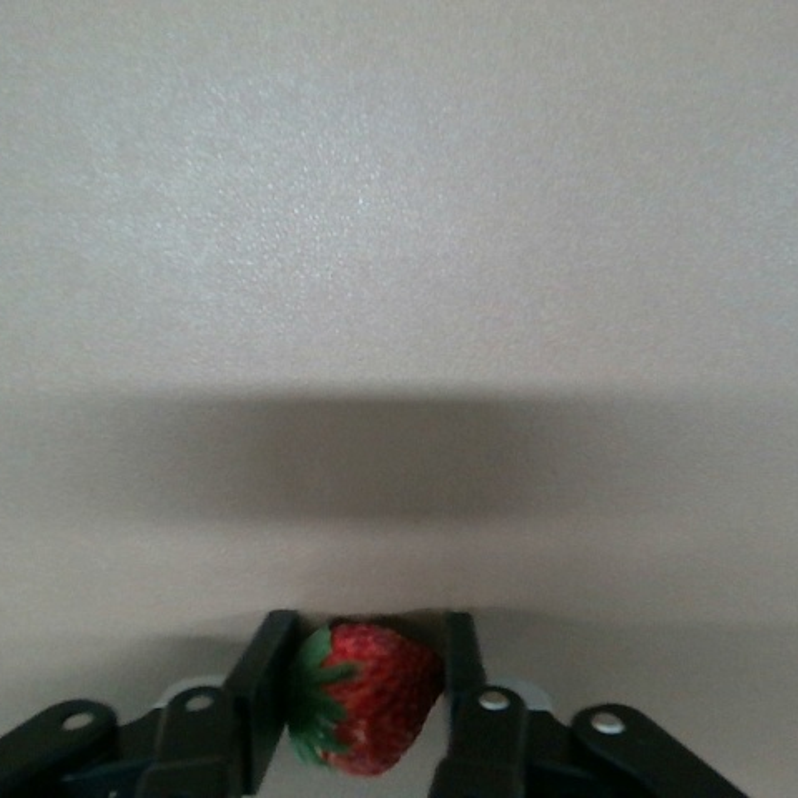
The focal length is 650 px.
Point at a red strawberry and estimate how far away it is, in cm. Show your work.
Location: (364, 689)
Edge pixels: (291, 676), (424, 720)
Size in pixels = √((424 − 291)² + (720 − 676)²) = 140 px
Actual size ≈ 3.1 cm
Distance = focal length × actual size ÷ size in pixels = 650 × 3.1 ÷ 140 = 14.4 cm
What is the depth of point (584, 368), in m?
0.149
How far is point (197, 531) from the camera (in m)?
0.148
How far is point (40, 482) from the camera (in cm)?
14.4
